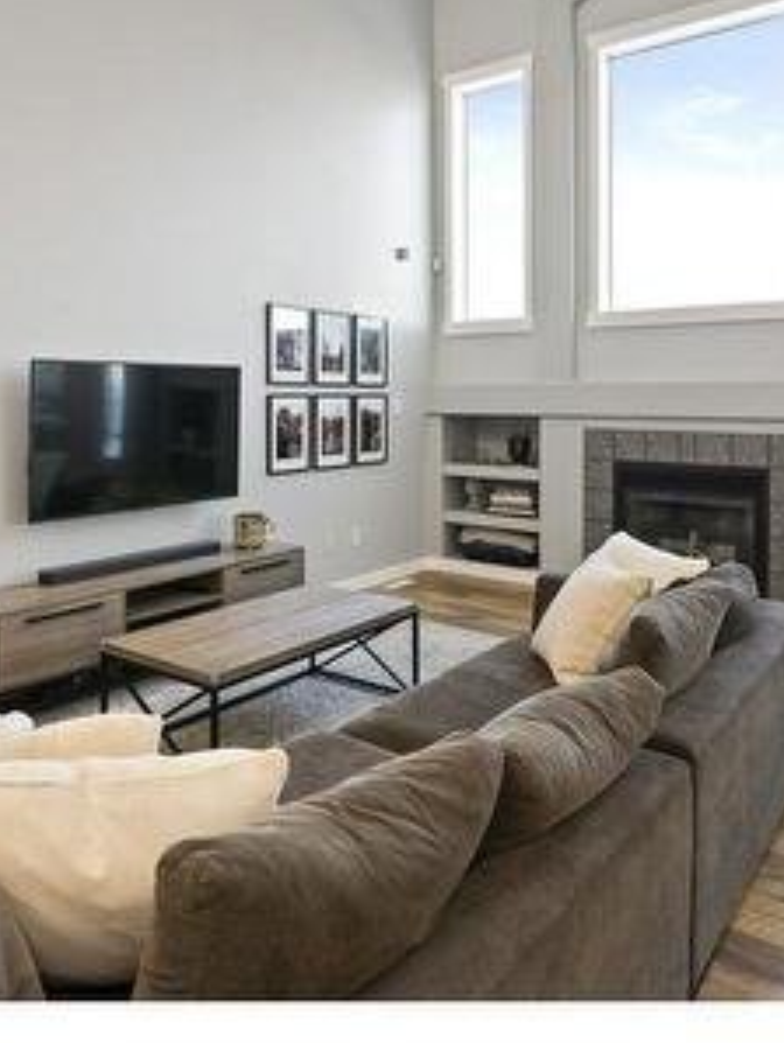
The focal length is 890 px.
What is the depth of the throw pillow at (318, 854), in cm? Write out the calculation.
Edge pixels: (138, 969), (489, 828)
Real size ≈ 40.7 cm
Size in the image = √((489 - 138)² + (969 - 828)²) = 378 px
Depth = focal length × real size / size in the image = 890 × 40.7 / 378 = 95.8 cm
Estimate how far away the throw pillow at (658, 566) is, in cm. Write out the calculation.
Edge pixels: (599, 546), (698, 577)
Real size ≈ 33.0 cm
Size in the image = √((698 - 599)² + (577 - 546)²) = 104 px
Depth = focal length × real size / size in the image = 890 × 33.0 / 104 = 282.4 cm
